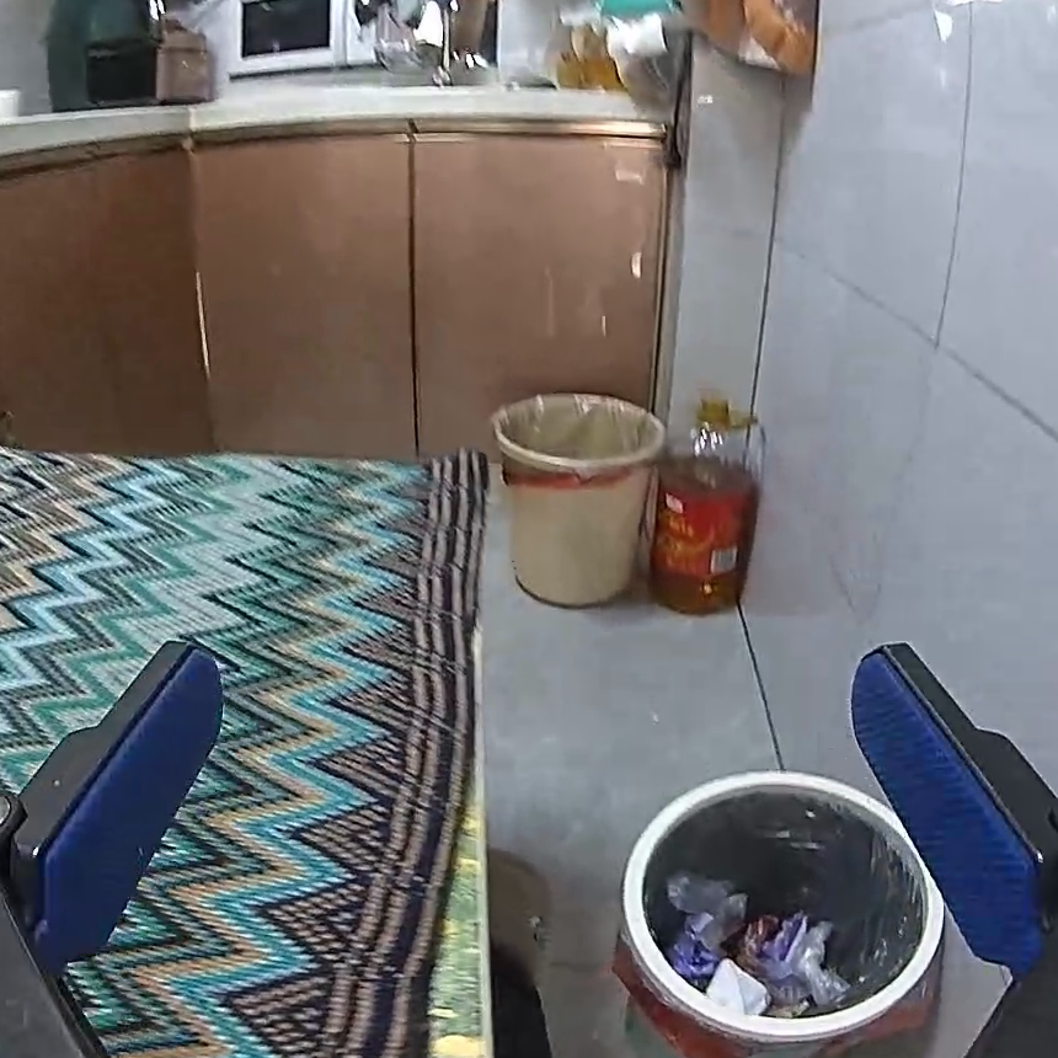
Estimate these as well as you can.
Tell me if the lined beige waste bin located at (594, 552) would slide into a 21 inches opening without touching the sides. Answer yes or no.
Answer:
yes
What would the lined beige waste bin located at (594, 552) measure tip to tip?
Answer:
14.2 inches
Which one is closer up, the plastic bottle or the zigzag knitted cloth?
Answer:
the zigzag knitted cloth
